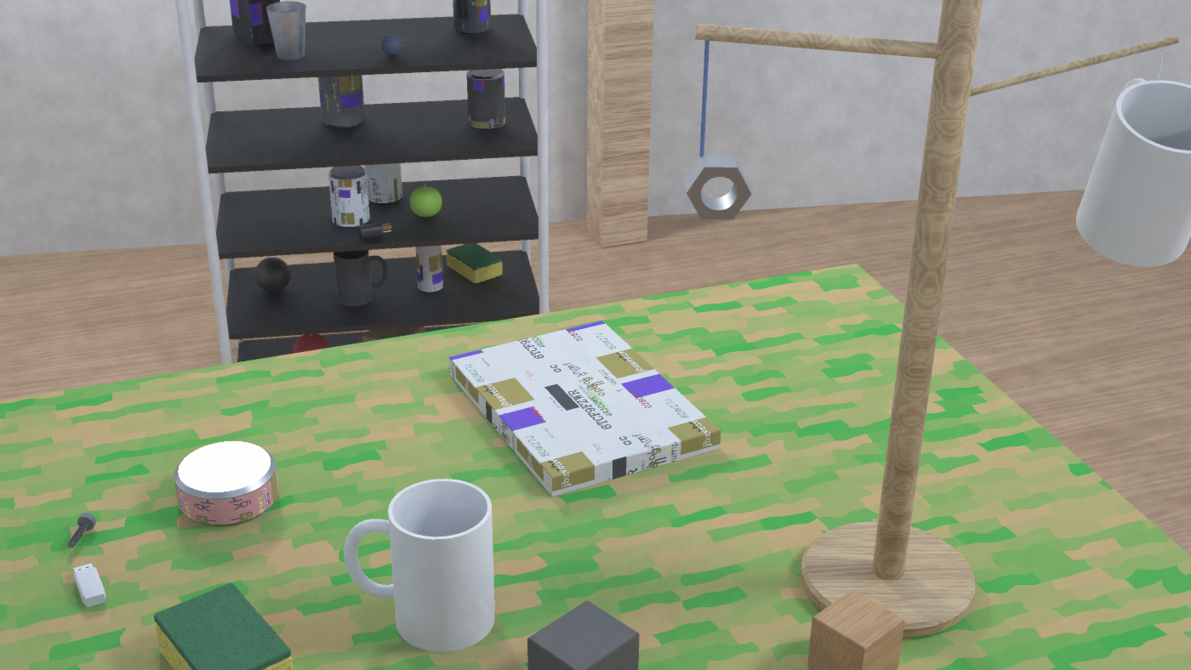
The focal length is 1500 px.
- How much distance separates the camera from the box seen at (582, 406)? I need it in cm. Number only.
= 139.8
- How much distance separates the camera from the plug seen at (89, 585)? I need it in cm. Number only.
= 117.9
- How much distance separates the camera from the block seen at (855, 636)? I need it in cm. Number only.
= 107.8
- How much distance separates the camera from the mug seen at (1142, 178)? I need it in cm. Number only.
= 97.5
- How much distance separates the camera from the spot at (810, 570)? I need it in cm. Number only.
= 119.8
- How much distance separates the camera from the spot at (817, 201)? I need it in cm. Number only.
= 398.9
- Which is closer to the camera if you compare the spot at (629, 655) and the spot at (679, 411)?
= spot at (629, 655)
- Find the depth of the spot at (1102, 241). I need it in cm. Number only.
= 102.4
